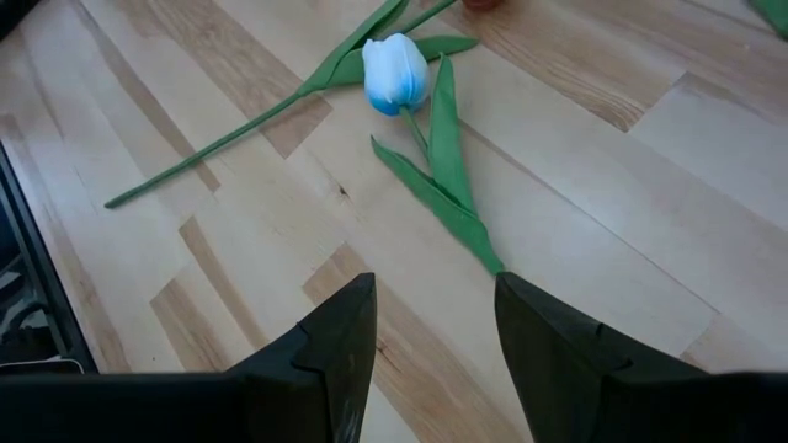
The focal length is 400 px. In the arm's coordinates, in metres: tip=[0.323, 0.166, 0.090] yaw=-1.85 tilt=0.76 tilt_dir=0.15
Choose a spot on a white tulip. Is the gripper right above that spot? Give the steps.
White tulip: pixel (394, 71)
Where the gripper would land: (494, 316)
Offset right in the picture ≈ -0.040 m
Offset up in the picture ≈ 0.129 m
Picture right, in the arm's axes = (cos(yaw), sin(yaw)) = (cos(-1.85), sin(-1.85)) = (-0.276, -0.961)
Picture up, in the arm's axes = (-sin(yaw), cos(yaw)) = (0.961, -0.276)
Move = offset right × picture right + offset up × picture up = -0.040 × (-0.276, -0.961) + 0.129 × (0.961, -0.276) = (0.135, 0.003) m
Goal = tip + move = (0.323, 0.166) + (0.135, 0.003) = (0.458, 0.169) m
Length of the move = √(0.135² + 0.003²) = 0.135 m
Lined up (within 0.02 m)? 0.135 ≥ 0.02, so no
